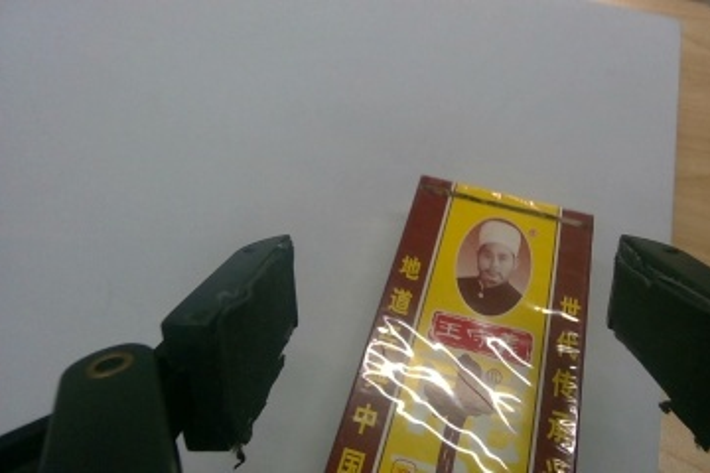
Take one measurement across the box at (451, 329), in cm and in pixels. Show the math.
Actual size ≈ 5.8 cm
Endpoints: (374, 324), (583, 340)
Apparent size = √((583 − 374)² + (340 − 324)²) = 210 px
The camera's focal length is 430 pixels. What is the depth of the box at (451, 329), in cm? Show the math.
Depth = focal length × actual size / apparent size = 430 × 5.8 / 210 = 11.9 cm
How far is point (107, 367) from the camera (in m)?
0.060
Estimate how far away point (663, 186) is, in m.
0.176
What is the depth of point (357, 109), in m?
0.192
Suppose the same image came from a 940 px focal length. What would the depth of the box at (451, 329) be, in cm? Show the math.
Depth = focal length × actual size / apparent size = 940 × 5.8 / 210 = 26.0 cm
